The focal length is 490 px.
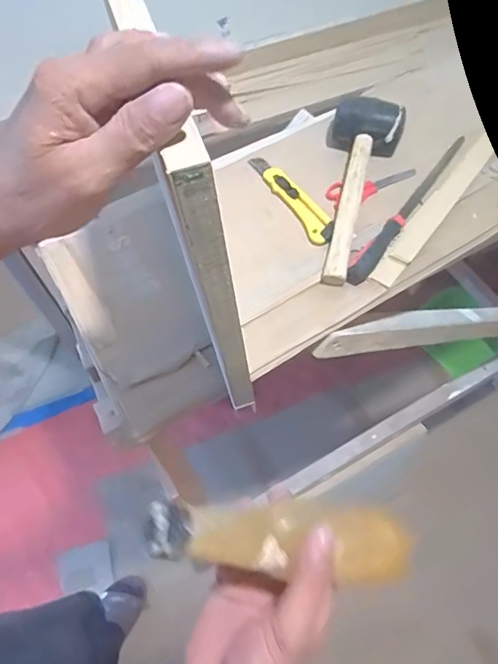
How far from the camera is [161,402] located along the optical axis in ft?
1.700

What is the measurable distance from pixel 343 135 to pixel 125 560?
3.878 feet

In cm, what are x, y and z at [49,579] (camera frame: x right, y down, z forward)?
(-53.7, 66.7, 130.8)

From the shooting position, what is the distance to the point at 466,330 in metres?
0.777

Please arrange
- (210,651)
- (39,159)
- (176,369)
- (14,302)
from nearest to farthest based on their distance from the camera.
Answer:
(39,159) < (210,651) < (176,369) < (14,302)

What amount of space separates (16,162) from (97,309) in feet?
1.199

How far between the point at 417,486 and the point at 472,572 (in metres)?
0.272

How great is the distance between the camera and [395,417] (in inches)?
41.00

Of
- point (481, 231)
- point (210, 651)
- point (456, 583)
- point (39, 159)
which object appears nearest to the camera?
point (39, 159)

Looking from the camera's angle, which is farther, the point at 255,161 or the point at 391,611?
the point at 391,611

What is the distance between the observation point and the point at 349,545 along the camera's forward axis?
32.0 cm

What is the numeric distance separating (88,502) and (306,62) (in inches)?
49.53

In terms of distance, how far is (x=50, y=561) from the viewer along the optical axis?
4.353 feet

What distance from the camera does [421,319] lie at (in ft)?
2.295

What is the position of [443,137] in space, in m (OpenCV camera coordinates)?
(0.276, -0.276, 0.692)

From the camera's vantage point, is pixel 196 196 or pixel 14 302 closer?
pixel 196 196

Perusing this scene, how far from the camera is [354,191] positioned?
2.015 ft

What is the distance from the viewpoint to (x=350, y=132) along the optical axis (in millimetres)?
657

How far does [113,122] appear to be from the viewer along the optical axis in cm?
22.3

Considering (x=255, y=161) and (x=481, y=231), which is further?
(x=255, y=161)

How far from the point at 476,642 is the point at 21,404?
1.453 m

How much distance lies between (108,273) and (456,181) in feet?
1.552

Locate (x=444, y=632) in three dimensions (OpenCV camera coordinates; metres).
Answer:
(0.506, 0.777, 1.259)
